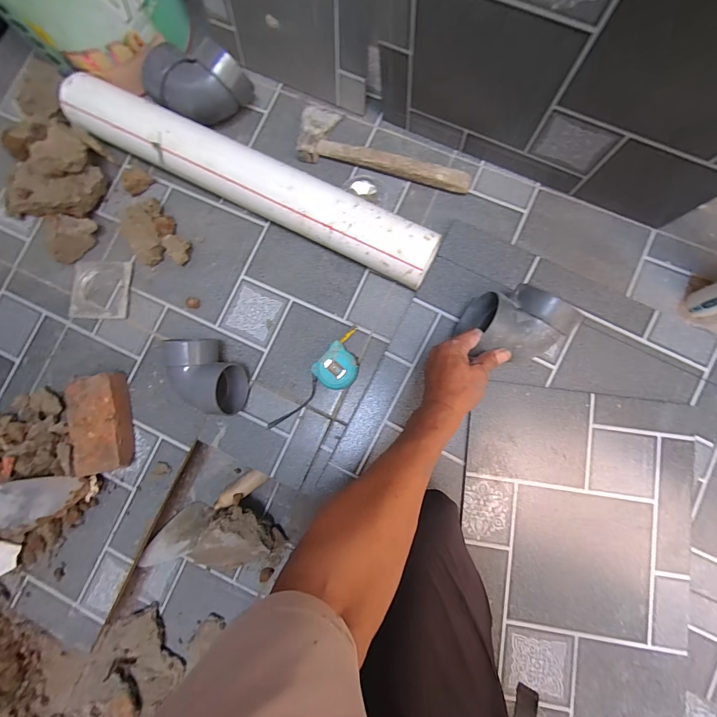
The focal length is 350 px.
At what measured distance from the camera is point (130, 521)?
581mm

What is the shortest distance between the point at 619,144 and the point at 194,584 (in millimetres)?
966

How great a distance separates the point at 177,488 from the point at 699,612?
2.793 feet

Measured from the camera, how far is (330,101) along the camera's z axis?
2.121ft

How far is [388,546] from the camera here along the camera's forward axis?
13.01 inches

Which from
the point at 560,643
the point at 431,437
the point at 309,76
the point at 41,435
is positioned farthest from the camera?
the point at 309,76

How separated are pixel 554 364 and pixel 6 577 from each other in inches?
37.03

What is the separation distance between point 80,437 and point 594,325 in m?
0.833

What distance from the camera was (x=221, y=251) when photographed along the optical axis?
62.7 centimetres

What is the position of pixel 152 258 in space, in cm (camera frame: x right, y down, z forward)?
(-35.8, -17.4, 61.1)

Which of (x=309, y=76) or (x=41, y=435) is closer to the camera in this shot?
(x=41, y=435)

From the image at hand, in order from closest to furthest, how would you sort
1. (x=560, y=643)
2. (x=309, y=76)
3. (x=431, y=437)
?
(x=431, y=437) < (x=560, y=643) < (x=309, y=76)

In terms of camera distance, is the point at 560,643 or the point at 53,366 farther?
the point at 53,366

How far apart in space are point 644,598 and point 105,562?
32.66 inches

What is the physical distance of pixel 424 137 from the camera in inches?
24.61

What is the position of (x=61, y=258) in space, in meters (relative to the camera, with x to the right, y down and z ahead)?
(-0.529, -0.177, 0.628)

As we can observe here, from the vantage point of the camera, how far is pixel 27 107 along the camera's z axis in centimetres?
64.2

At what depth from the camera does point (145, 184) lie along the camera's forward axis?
644 mm

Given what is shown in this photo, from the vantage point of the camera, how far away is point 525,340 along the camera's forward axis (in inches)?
18.44

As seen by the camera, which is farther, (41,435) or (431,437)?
(41,435)

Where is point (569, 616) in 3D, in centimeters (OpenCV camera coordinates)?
(30.5, 37.4, 51.2)

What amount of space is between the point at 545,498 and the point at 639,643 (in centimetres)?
23.1

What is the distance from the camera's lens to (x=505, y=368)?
0.562m
